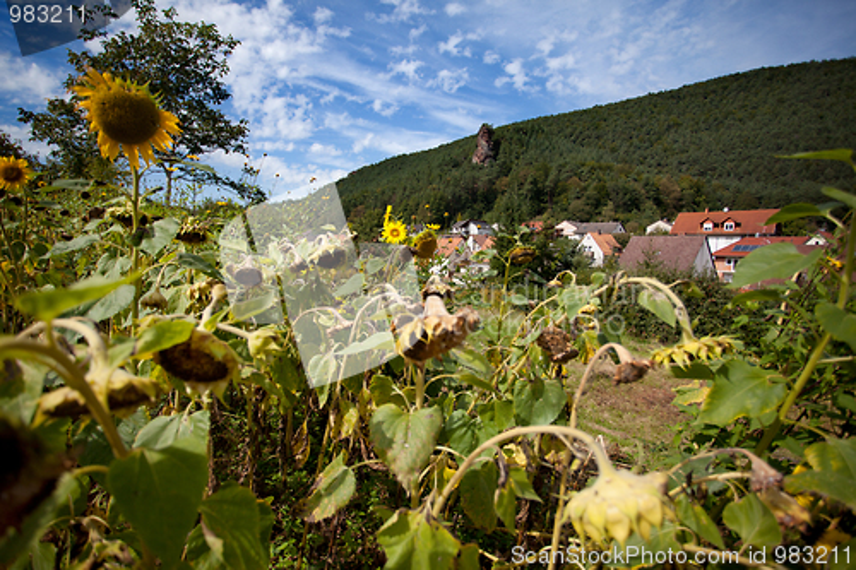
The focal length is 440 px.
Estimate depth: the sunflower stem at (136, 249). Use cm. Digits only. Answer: 128.6
